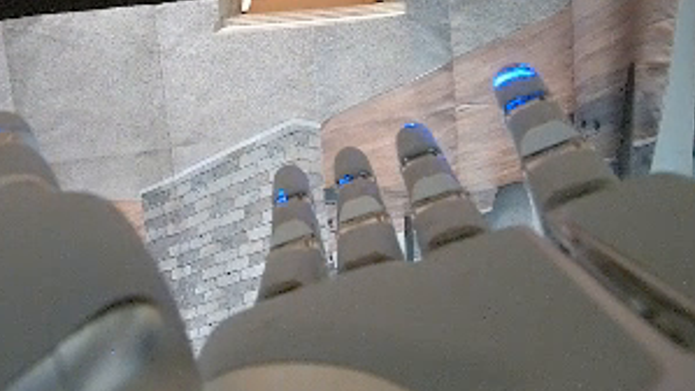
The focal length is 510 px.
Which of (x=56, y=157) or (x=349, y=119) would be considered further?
(x=349, y=119)

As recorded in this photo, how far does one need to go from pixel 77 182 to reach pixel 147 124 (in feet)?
0.43

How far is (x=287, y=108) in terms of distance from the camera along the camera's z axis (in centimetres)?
76.9

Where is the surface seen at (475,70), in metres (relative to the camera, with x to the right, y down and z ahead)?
(0.188, -0.181, 0.847)

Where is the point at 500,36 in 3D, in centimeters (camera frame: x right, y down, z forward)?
(22.6, -23.0, 84.7)

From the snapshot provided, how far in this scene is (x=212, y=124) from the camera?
2.425 feet

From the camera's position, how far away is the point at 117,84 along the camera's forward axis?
683 mm

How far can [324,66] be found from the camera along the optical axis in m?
0.77

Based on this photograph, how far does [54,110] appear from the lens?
2.188ft

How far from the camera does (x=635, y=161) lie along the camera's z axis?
2.916ft

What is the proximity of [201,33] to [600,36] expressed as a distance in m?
0.65

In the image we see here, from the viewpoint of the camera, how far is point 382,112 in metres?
0.82

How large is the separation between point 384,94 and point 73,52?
0.47 meters

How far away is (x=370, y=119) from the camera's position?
2.670 ft

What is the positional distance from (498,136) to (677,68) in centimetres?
123.1

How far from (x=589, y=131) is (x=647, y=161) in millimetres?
98

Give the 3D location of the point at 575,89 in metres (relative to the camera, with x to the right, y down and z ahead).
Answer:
(0.354, -0.164, 0.926)

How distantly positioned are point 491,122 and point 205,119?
17.63 inches

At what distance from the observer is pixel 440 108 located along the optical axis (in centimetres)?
84.3
